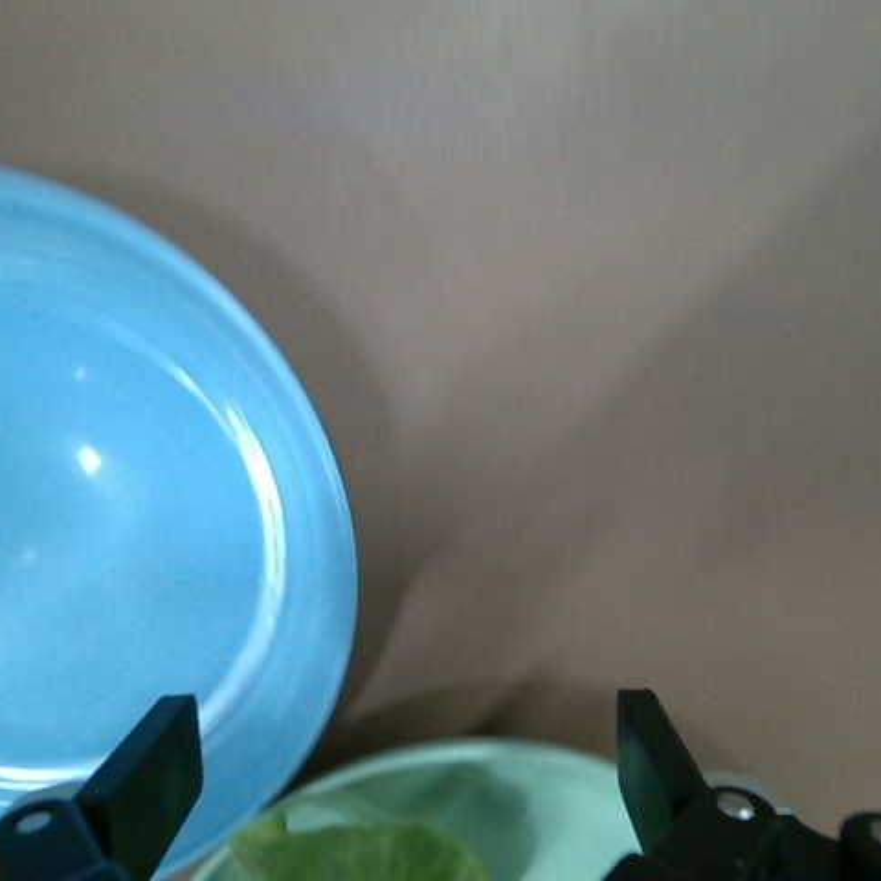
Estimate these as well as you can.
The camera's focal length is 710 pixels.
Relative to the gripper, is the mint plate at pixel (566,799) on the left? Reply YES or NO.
NO

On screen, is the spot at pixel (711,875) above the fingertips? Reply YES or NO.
NO

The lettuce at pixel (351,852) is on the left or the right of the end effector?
Left

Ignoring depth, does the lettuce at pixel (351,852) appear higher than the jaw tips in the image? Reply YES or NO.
NO

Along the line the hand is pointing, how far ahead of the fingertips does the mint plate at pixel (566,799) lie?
4.9 cm

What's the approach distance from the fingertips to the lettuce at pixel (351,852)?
3.1 cm

